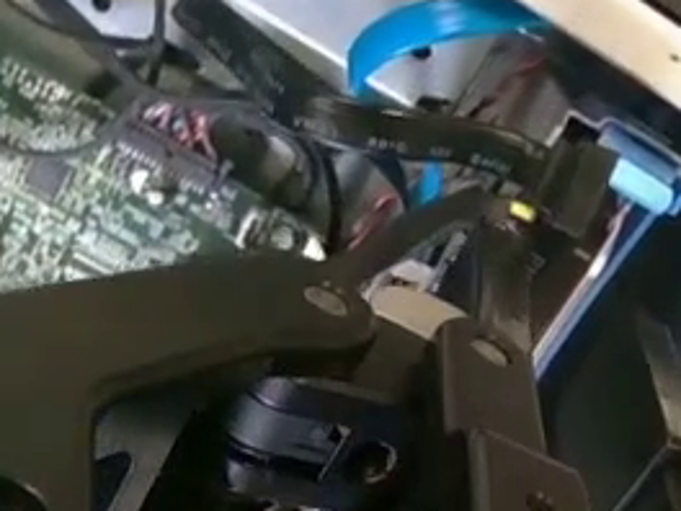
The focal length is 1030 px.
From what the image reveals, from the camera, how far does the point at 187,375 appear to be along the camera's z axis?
97 mm

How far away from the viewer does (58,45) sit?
0.343 meters

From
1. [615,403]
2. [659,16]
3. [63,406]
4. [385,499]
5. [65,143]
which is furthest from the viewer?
[65,143]

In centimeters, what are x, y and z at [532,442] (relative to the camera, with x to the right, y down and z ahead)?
(2.0, 2.0, 10.7)

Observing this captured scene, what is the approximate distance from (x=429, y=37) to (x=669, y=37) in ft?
0.131

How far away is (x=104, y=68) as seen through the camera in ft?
1.120

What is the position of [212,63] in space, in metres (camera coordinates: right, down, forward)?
(-0.037, -0.058, 0.330)

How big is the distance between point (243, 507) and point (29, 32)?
26.9cm

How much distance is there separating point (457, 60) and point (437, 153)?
0.294 ft

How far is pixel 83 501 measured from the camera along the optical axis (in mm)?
76

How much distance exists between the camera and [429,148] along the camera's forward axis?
15.3 cm

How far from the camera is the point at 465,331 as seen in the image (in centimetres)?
12.2

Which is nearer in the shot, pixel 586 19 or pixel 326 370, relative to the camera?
pixel 326 370

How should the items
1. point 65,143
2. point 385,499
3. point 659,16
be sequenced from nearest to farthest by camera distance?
point 385,499
point 659,16
point 65,143

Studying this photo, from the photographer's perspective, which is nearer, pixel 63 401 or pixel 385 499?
pixel 63 401

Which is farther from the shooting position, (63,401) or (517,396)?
(517,396)

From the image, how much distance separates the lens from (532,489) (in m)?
0.092

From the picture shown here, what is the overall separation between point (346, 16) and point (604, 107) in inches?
2.94

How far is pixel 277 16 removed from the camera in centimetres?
24.2

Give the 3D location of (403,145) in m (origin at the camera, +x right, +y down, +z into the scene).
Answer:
(0.009, -0.016, 0.152)

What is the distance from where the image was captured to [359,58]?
185 millimetres

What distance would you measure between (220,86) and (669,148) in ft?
0.582
